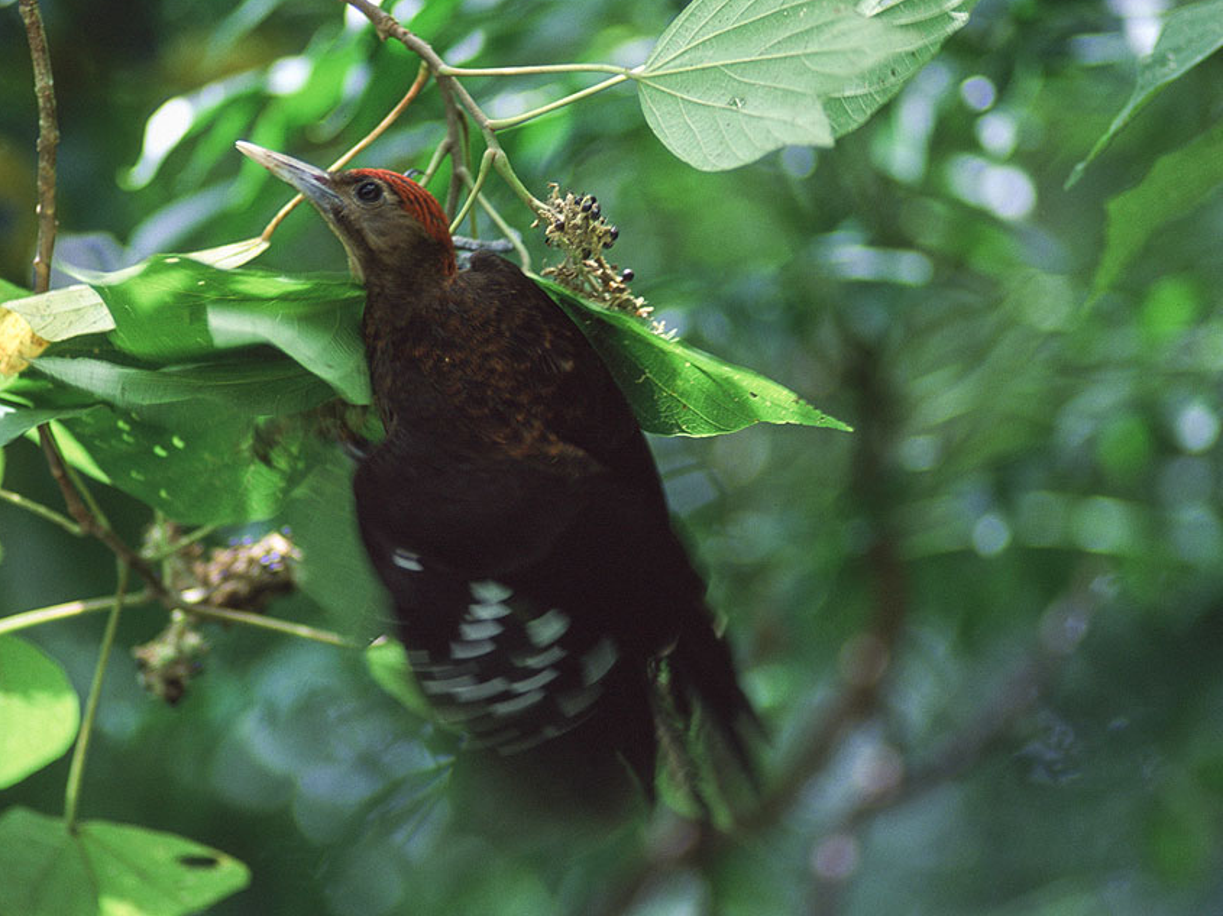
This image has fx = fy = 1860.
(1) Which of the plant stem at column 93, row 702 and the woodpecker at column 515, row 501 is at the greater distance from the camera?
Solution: Farther: the plant stem
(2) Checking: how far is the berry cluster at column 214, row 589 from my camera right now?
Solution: Roughly 66.7 centimeters from the viewpoint.
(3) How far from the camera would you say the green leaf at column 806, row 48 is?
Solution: Roughly 49.3 centimeters.
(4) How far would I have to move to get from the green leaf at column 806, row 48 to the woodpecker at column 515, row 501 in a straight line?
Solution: About 14.5 centimeters, straight-line.
